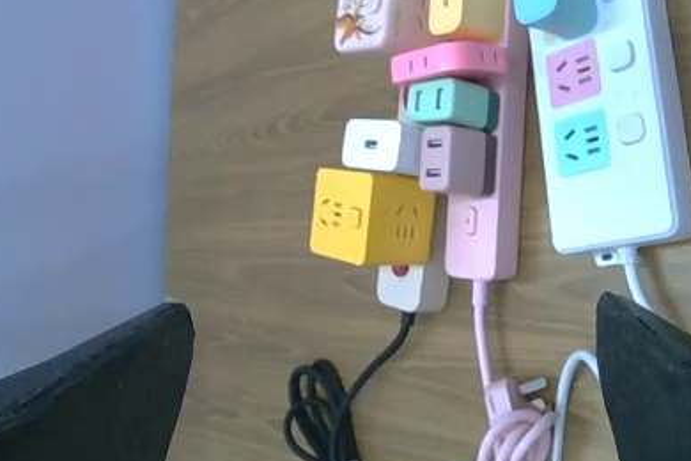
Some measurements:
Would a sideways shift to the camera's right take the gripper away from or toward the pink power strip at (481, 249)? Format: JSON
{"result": "toward"}
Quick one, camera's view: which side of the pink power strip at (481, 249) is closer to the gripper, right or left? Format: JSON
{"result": "left"}
